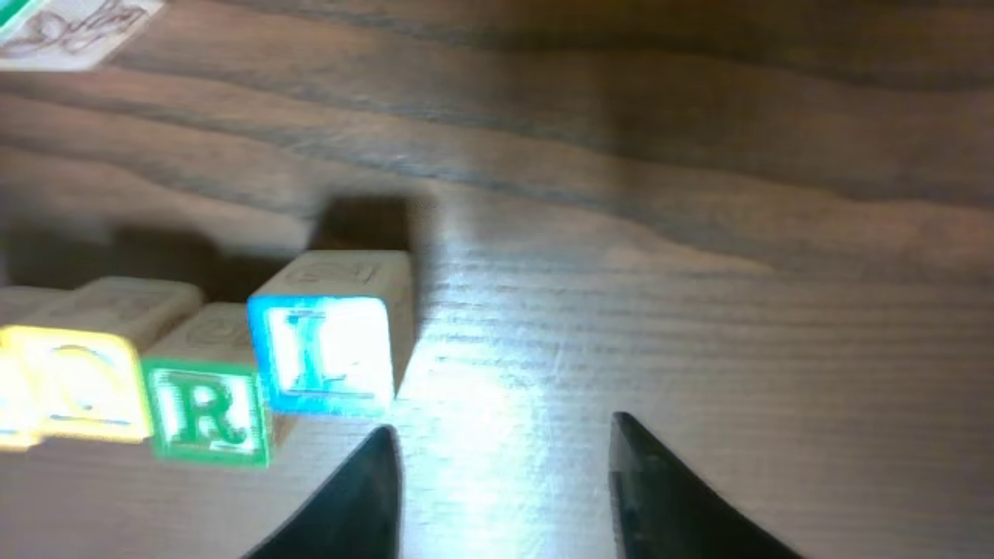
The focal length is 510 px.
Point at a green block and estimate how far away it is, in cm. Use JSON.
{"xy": [205, 395], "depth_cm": 11.8}
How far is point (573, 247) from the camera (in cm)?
13.2
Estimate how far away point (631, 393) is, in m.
0.147
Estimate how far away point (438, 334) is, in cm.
14.3
